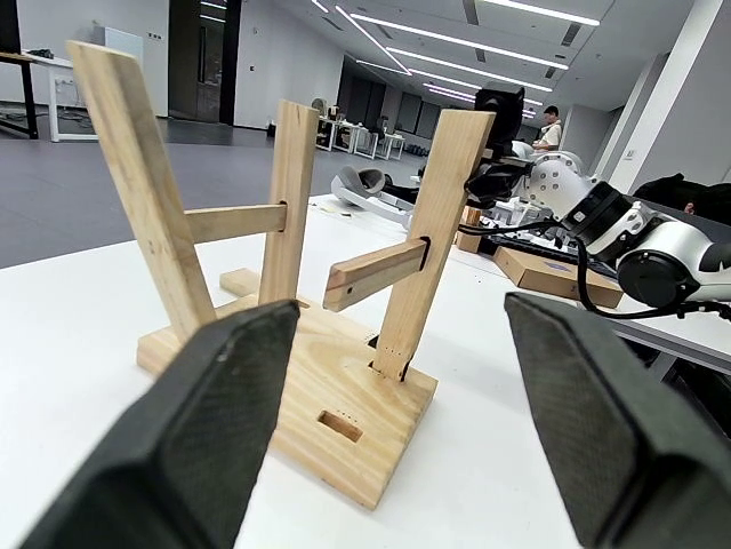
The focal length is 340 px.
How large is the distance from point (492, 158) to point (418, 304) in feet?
0.464

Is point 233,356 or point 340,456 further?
point 340,456

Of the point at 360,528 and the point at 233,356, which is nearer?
the point at 233,356

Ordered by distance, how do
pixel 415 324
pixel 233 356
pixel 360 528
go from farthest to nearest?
pixel 415 324 → pixel 360 528 → pixel 233 356

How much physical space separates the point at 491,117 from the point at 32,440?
38.3cm

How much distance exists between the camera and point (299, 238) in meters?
0.331

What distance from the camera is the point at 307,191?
0.322 metres

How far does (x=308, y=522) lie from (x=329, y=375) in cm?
11.2

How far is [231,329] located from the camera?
7.0 centimetres

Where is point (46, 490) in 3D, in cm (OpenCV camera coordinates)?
(-20.8, 12.1, 20.8)

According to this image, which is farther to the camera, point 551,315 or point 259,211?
point 259,211

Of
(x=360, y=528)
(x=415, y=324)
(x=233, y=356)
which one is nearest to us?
(x=233, y=356)

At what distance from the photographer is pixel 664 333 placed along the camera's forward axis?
64.1 cm

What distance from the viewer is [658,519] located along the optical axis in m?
0.048

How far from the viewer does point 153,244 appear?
0.734 ft

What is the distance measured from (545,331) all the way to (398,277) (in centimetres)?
18.6

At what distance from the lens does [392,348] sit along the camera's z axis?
318 mm

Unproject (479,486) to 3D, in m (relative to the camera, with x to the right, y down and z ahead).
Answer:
(0.075, 0.157, 0.281)

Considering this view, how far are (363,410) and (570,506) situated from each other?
0.229 m

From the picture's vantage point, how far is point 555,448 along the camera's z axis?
0.074 m

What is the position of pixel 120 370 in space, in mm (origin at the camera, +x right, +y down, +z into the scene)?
(-230, 67, 300)

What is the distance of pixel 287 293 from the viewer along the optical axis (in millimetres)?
347

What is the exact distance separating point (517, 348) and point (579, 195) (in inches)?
13.12
